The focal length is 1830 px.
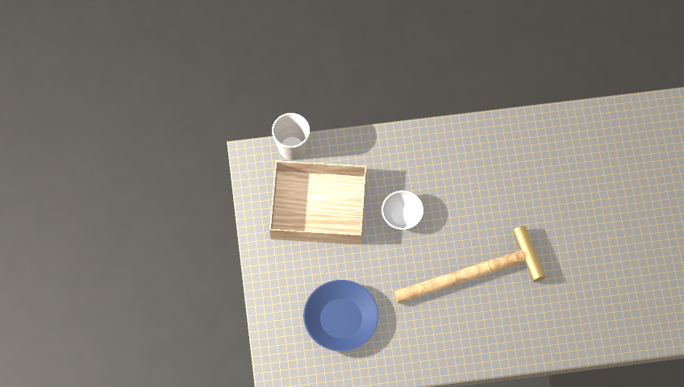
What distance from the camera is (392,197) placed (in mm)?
3585

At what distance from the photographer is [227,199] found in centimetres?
426.9

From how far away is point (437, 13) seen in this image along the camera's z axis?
4.449 meters

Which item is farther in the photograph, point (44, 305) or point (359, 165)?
point (44, 305)

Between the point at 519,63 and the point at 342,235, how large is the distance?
1.045 meters

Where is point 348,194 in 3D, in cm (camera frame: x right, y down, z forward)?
(1.2, 0.2, 360.8)

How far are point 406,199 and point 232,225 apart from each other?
2.486ft

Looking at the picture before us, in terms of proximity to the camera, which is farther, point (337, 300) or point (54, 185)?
point (54, 185)

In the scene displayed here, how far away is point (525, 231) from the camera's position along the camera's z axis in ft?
11.660

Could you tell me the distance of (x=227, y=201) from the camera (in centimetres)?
426.7

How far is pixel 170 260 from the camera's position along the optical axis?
421.3cm

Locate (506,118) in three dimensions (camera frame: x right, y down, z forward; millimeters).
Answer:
(332, -152, 3672)

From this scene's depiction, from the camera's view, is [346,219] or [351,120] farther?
[351,120]

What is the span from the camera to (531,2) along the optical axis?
4459 millimetres

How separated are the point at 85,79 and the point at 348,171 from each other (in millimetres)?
1031

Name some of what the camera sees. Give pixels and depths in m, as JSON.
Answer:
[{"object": "bowl", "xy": [402, 210], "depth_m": 3.594}, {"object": "bin", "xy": [318, 202], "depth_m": 3.602}]

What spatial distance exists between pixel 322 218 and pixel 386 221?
0.130m

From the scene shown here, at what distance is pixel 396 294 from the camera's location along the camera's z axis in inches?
138.03
